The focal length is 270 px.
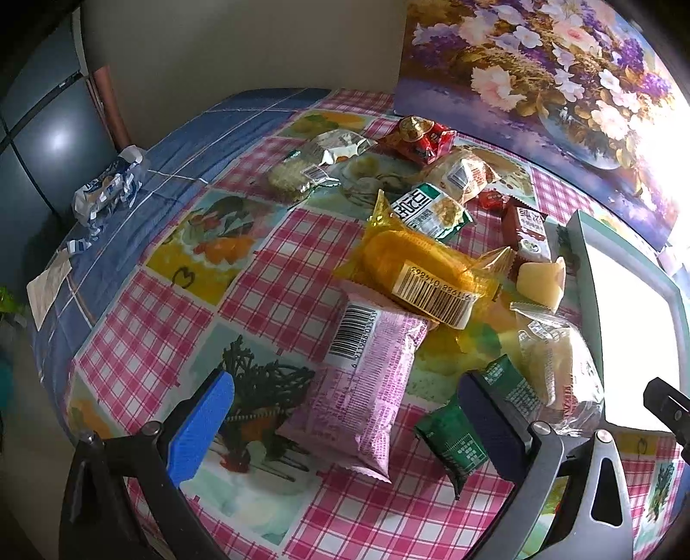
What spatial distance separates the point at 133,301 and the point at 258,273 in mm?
134

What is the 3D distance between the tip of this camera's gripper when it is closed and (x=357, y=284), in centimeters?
5.6

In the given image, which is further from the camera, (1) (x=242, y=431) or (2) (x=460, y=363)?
(2) (x=460, y=363)

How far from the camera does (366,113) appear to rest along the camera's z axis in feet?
1.18

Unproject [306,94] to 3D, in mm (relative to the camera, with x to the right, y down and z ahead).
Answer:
(-76, -413, 426)

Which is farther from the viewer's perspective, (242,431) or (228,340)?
(228,340)

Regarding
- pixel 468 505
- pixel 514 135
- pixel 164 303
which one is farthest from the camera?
pixel 514 135

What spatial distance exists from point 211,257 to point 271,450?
167mm

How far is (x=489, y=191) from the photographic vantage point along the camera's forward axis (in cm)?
23.3

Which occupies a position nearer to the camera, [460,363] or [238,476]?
[238,476]

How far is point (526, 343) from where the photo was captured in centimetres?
14.5

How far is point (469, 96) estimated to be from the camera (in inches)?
10.99

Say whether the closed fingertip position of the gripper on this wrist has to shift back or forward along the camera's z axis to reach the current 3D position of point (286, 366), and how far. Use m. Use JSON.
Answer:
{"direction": "forward", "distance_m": 0.034}

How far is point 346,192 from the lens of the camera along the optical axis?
24.8 centimetres

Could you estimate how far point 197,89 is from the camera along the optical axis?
539 millimetres

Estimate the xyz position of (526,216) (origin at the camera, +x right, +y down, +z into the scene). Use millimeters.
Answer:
(173, -75, 199)

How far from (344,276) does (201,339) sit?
0.12 meters

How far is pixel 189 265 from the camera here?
0.689ft

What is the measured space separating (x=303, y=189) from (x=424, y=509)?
26.8 cm

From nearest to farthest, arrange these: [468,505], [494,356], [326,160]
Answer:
[468,505] < [494,356] < [326,160]

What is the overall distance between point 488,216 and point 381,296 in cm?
16.3

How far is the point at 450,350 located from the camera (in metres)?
0.17

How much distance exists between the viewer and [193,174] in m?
0.29

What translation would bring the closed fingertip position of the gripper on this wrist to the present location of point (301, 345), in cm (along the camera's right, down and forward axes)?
(-2.8, -0.2, 4.1)

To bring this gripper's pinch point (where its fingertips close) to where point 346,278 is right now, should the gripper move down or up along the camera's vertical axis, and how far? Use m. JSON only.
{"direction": "up", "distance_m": 0.046}

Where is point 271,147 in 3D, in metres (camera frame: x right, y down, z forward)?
(-0.097, -0.199, 0.305)

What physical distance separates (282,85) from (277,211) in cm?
48.9
